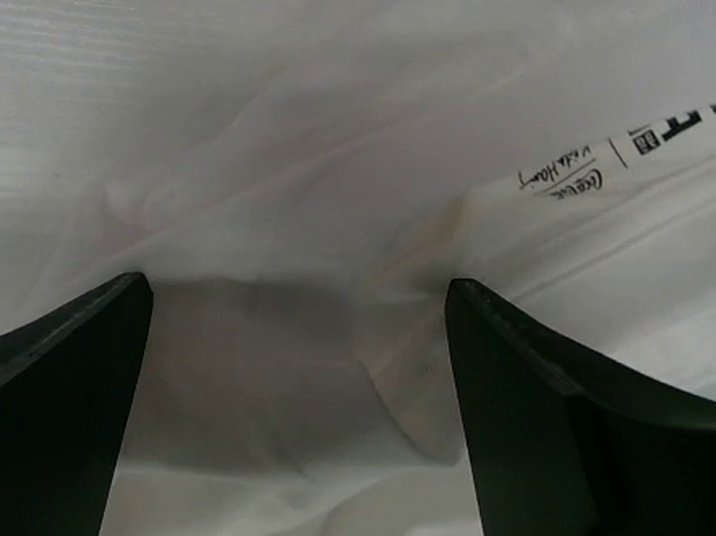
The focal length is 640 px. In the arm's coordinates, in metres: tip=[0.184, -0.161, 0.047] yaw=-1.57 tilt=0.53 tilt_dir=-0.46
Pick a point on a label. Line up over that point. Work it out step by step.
Label: pixel (616, 151)
Where the gripper would land: (283, 265)
Offset right in the image ≈ 0.084 m
Offset up in the image ≈ 0.027 m
Image right, in the arm's axes = (cos(yaw), sin(yaw)) = (cos(-1.57), sin(-1.57)) = (0.001, -1.000)
Image up, in the arm's axes = (-sin(yaw), cos(yaw)) = (1.000, 0.001)
Move = offset right × image right + offset up × image up = 0.084 × (0.001, -1.000) + 0.027 × (1.000, 0.001) = (0.027, -0.084) m
Goal = tip + move = (0.184, -0.161) + (0.027, -0.084) = (0.211, -0.245) m
Length of the move = √(0.027² + (-0.084)²) = 0.088 m
Lined up before moving (within 0.02 m)? 0.088 ≥ 0.02, so no
